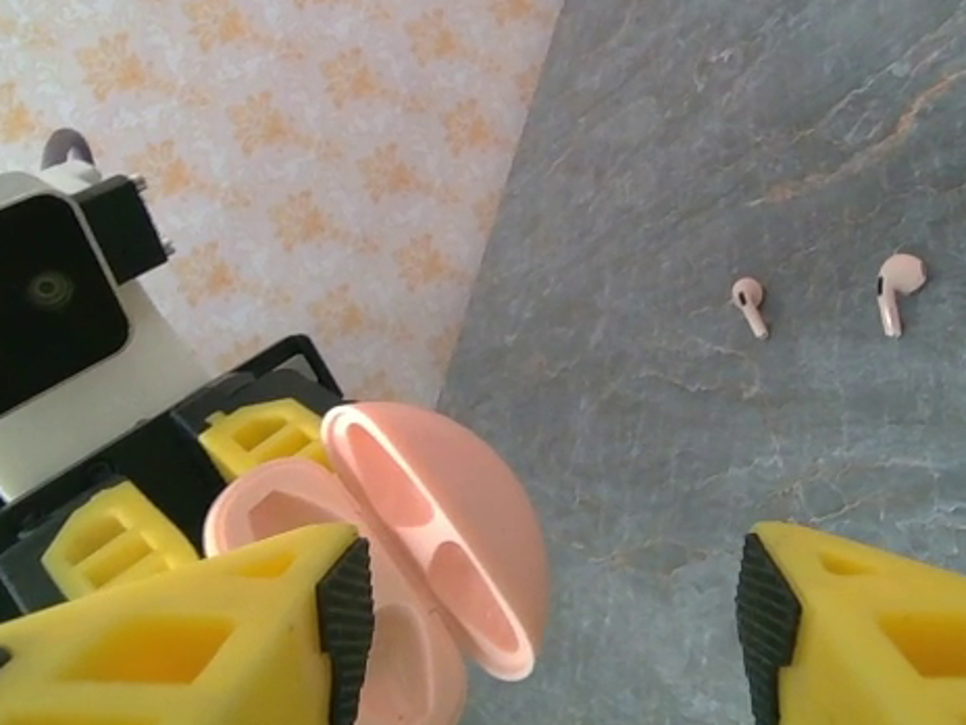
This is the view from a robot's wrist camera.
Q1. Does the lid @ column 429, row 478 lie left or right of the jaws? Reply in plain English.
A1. To reach the lid @ column 429, row 478, the hand has to go left.

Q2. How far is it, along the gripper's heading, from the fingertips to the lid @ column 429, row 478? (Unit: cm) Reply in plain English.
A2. Along the gripper's pointing direction, the lid @ column 429, row 478 lies ahead of the fingertips by 3.9 cm.

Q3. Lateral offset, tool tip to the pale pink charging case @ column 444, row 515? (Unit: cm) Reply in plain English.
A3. The side offset from the fingertips to the pale pink charging case @ column 444, row 515 works out to 1.8 cm to the left.

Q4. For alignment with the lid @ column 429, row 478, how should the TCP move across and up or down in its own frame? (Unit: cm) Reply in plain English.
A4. The alignment correction needed for the lid @ column 429, row 478 in the gripper frame is 2.1 cm to the left and 2.2 cm down.

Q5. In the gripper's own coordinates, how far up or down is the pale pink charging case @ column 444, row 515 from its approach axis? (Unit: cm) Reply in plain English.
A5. In gripper coordinates, the vertical correction needed to align with the pale pink charging case @ column 444, row 515 is 2.6 cm down.

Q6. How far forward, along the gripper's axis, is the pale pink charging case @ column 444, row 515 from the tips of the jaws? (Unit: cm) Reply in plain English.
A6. Depth-wise, along the approach, the pale pink charging case @ column 444, row 515 lies in front of the fingers by 3.4 cm.

